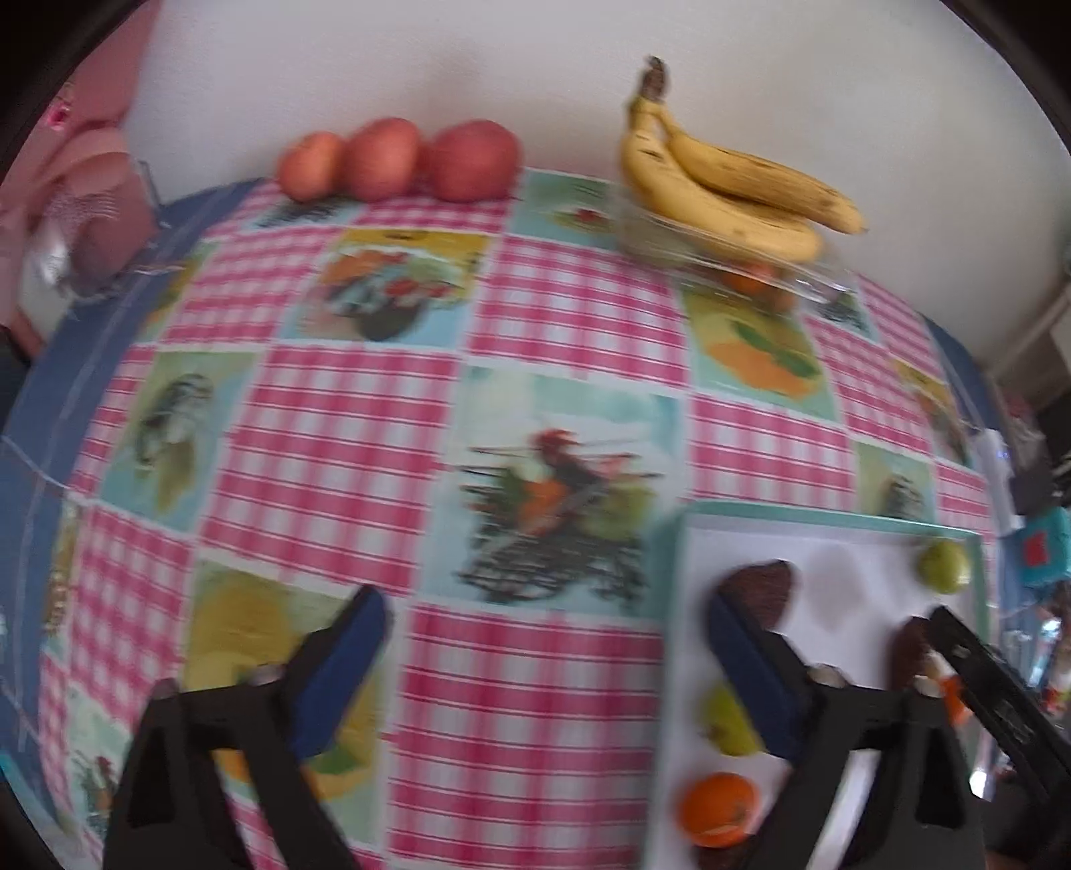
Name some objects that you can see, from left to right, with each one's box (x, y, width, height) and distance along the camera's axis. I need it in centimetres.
- red peach: [343, 118, 79, 84]; 22.3 cm
- red peach: [426, 120, 95, 82]; 22.6 cm
- clear plastic container: [613, 186, 244, 118]; 21.4 cm
- yellow banana: [621, 95, 202, 167]; 18.5 cm
- white tray: [643, 503, 346, 367]; 17.5 cm
- yellow banana: [659, 104, 207, 130]; 19.5 cm

